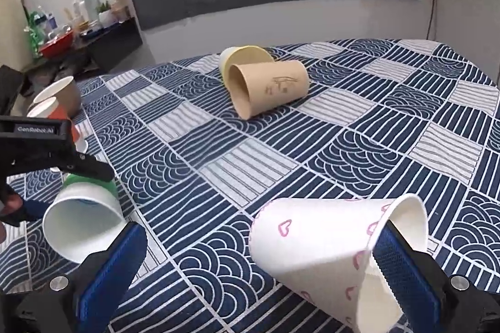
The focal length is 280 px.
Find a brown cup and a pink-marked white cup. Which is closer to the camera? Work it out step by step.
Brown cup: pixel (262, 87), depth ≈ 31.7 cm
Pink-marked white cup: pixel (316, 246), depth ≈ 11.5 cm
Depths: 11.5 < 31.7
Closer: pink-marked white cup
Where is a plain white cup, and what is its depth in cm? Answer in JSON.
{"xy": [84, 217], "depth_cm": 21.3}
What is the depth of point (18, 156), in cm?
16.3
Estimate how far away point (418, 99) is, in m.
0.327
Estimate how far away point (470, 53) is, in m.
0.671
